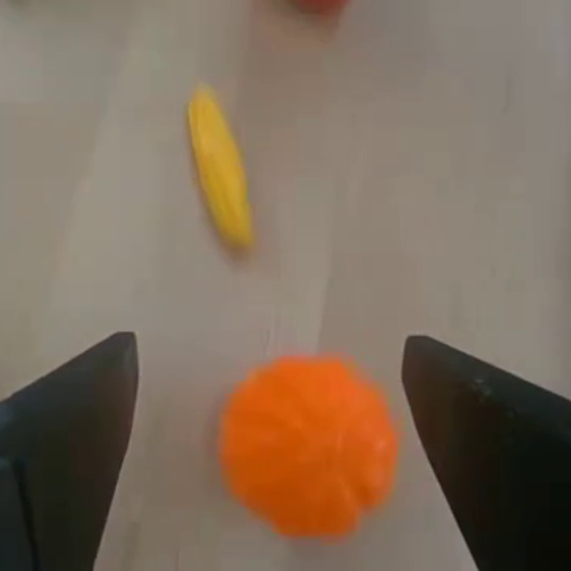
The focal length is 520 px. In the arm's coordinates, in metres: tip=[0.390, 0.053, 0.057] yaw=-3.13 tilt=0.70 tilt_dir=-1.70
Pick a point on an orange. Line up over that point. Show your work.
Orange: pixel (311, 444)
Where the gripper would land: (237, 394)
Gap right in the picture ≈ 0.019 m
Gap up in the picture ≈ -0.014 m
Picture right, in the arm's axes = (cos(yaw), sin(yaw)) = (cos(-3.13), sin(-3.13)) = (-1.000, -0.012)
Picture up, in the arm's axes = (-sin(yaw), cos(yaw)) = (0.012, -1.000)
Move = gap right × picture right + gap up × picture up = 0.019 × (-1.000, -0.012) + (-0.014) × (0.012, -1.000) = (-0.019, 0.014) m
New position = tip + move = (0.390, 0.053) + (-0.019, 0.014) = (0.371, 0.067) m
Distance to move = √((-0.019)² + 0.014²) = 0.024 m
Already lined up (within 0.02 m)? 0.024 ≥ 0.02, so no
